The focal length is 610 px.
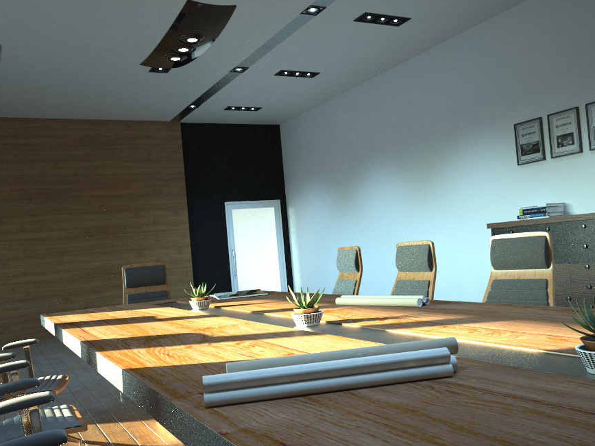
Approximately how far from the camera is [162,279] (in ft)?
18.4

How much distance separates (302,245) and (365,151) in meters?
2.83

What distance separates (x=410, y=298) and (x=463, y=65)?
18.2 ft

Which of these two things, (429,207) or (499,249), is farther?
(429,207)

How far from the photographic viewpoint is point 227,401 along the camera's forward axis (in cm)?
138

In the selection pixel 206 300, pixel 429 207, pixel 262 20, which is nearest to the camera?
pixel 206 300

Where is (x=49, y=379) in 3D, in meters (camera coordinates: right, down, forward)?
(-1.62, 1.02, 3.97)

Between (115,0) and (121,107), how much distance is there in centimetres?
425

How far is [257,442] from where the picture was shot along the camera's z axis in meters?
1.10

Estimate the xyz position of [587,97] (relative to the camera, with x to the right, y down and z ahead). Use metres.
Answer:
(2.99, -1.29, 6.26)

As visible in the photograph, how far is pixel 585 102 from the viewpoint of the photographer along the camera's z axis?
6.29 metres

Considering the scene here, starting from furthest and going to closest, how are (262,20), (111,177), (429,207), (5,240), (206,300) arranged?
(111,177), (5,240), (429,207), (262,20), (206,300)

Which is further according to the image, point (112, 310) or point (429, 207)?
point (429, 207)

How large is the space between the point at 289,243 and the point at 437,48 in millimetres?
5474

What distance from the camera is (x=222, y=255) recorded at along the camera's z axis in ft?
38.7

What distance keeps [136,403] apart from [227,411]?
23.4 inches

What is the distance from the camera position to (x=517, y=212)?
7.14 m

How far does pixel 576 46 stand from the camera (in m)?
6.35

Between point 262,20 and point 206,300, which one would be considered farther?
point 262,20

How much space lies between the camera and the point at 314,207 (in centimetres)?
1147

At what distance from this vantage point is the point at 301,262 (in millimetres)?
12083

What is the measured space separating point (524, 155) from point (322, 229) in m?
4.87

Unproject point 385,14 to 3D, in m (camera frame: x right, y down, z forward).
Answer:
(1.00, -2.38, 6.96)
